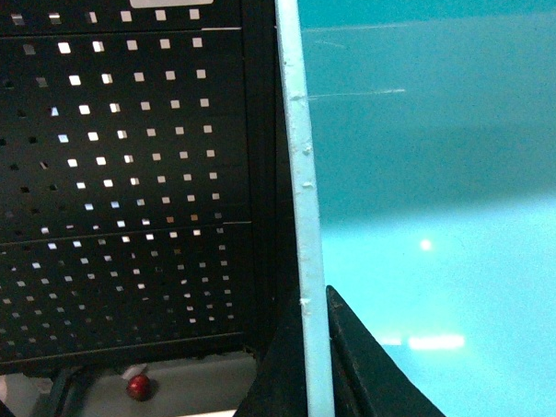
[request] Length of the straight line joining pixel column 282, row 26 and pixel column 428, row 95 (cm)? Roughly is fine. Use a full sentence.
[reply] The distance separating pixel column 282, row 26 and pixel column 428, row 95 is roughly 13 centimetres.
[request] How much distance separates the camera from pixel column 382, row 185 (cm)? Roughly is fine. Use a full sentence.
[reply] Pixel column 382, row 185 lies at roughly 17 centimetres from the camera.
[request] Seen from the camera, which is farther off, pixel column 264, row 394 or the small red knob? Use a full sentence.
[reply] In this photo, of pixel column 264, row 394 and the small red knob, the more distant one is the small red knob.
